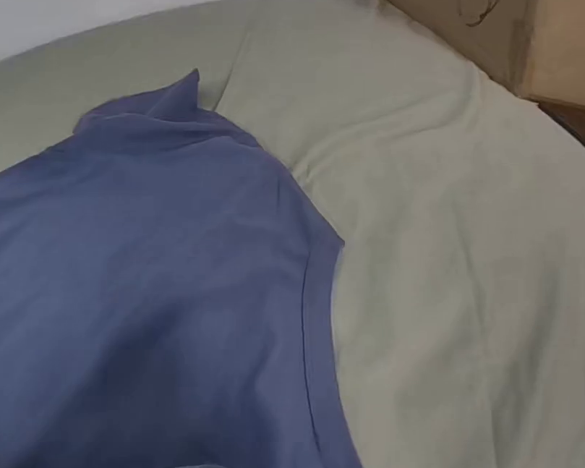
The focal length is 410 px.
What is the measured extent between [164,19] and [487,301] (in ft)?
2.698

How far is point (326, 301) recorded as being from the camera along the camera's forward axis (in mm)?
250

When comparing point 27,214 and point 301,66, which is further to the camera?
point 301,66

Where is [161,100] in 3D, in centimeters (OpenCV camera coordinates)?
(-13.1, -14.8, 42.0)

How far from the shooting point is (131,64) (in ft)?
1.923

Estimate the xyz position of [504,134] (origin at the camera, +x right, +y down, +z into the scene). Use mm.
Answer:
(230, -118, 417)

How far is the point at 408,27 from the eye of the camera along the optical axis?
2.264 feet

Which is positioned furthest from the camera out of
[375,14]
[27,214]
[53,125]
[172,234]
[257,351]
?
[375,14]

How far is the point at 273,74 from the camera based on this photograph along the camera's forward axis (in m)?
0.506

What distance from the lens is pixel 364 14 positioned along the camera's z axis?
745 millimetres

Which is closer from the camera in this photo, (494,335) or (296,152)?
(494,335)

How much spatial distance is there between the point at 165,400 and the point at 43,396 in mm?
80

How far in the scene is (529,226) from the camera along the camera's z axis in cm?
31.3

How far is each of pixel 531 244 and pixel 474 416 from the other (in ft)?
0.523

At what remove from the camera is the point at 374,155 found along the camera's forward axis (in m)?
0.366

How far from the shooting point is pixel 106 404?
0.646ft

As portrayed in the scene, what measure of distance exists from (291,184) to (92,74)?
44.8cm

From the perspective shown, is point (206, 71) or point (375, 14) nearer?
point (206, 71)

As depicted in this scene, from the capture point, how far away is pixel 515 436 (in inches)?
7.53

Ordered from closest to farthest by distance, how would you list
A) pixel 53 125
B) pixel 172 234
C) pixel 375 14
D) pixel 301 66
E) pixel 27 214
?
pixel 172 234 → pixel 27 214 → pixel 53 125 → pixel 301 66 → pixel 375 14

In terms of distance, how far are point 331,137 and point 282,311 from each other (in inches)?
7.94

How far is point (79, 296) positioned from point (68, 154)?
0.177m

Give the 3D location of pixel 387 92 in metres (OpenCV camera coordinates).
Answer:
(0.113, -0.166, 0.466)
